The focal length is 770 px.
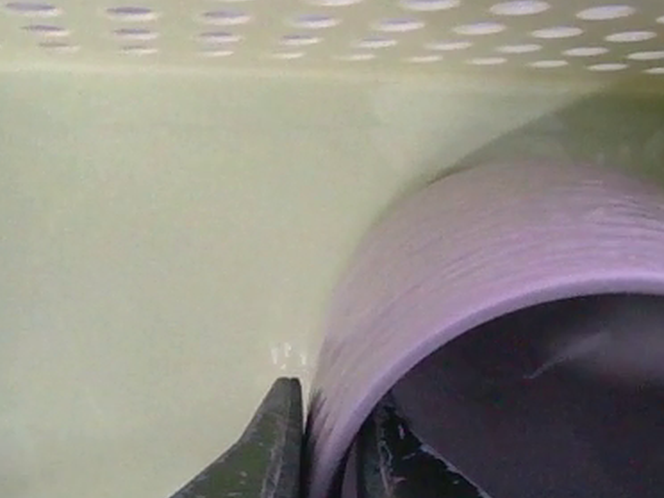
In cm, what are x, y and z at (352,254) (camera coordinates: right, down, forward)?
(0.5, 0.2, 19.3)

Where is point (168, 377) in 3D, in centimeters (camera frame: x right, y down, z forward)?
(-4.0, 3.2, 18.7)

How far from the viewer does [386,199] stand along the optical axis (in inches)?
7.64

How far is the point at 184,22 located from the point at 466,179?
0.240ft

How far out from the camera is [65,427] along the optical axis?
0.183 meters

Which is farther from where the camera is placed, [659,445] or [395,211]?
[395,211]

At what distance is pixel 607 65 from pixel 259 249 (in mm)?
90

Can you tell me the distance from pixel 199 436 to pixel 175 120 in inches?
3.05

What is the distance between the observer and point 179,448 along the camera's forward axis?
0.190 meters

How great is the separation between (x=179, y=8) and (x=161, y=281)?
77 mm

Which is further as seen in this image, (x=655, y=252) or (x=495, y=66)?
(x=495, y=66)

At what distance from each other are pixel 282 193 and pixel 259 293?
2.5cm

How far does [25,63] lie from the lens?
173 millimetres

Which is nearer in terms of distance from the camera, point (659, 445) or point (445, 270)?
point (445, 270)

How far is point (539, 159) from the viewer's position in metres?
0.195

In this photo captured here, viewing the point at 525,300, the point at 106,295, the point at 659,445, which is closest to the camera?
the point at 525,300

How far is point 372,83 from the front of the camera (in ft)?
0.623

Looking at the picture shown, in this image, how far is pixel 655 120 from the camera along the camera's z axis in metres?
0.206

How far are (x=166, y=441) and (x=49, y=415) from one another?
2.9 centimetres

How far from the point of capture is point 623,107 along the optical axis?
0.204 meters

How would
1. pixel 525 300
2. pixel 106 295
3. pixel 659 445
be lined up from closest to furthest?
1. pixel 525 300
2. pixel 659 445
3. pixel 106 295

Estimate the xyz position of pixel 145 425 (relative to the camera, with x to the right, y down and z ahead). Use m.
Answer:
(-0.046, 0.044, 0.187)

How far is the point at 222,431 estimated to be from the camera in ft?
0.629
